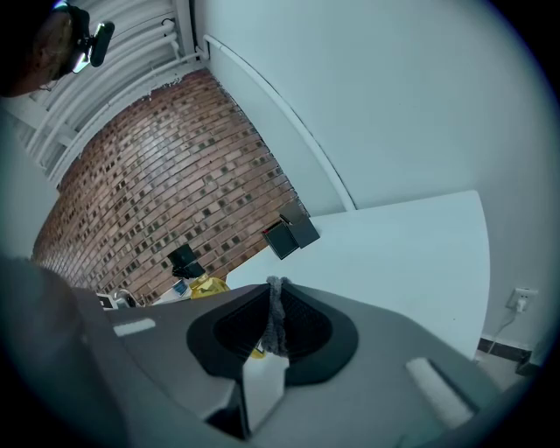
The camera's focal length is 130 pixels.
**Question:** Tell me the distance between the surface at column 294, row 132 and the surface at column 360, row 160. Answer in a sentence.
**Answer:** The straight-line distance between the surface at column 294, row 132 and the surface at column 360, row 160 is 12.7 in.

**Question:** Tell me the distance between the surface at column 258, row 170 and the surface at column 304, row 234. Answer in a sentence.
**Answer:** The straight-line distance between the surface at column 258, row 170 and the surface at column 304, row 234 is 22.1 in.

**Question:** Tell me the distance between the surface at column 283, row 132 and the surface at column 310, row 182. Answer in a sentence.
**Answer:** The straight-line distance between the surface at column 283, row 132 and the surface at column 310, row 182 is 11.5 in.

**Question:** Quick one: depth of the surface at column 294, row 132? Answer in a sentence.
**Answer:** The distance from the camera to the surface at column 294, row 132 is 20.9 in.

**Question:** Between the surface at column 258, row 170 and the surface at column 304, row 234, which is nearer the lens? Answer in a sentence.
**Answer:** Weighing the surface at column 304, row 234 against the surface at column 258, row 170 for camera distance, the nearer is the surface at column 304, row 234.

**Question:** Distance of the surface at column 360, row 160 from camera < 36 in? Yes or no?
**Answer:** Yes

